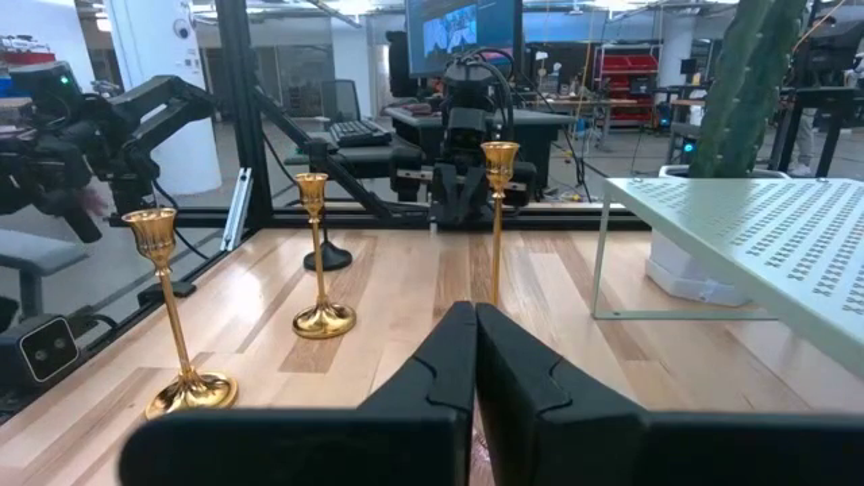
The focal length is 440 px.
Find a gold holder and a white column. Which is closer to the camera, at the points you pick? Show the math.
Gold holder: pixel (199, 390), depth ≈ 35.7 cm
White column: pixel (353, 51), depth ≈ 417.0 cm
Depths: 35.7 < 417.0
Closer: gold holder
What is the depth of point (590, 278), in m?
0.56
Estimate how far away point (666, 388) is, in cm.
36.5
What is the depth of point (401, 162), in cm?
61.4
